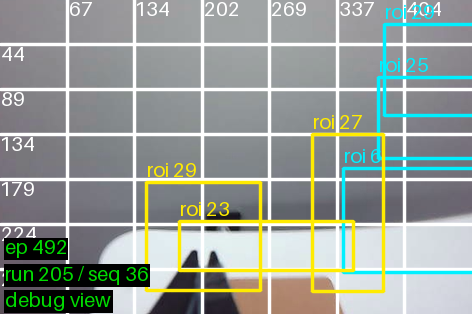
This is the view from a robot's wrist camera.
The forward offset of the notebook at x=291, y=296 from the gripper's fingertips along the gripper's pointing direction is 21 cm.
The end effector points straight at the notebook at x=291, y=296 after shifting 7 cm right and 31 cm down.
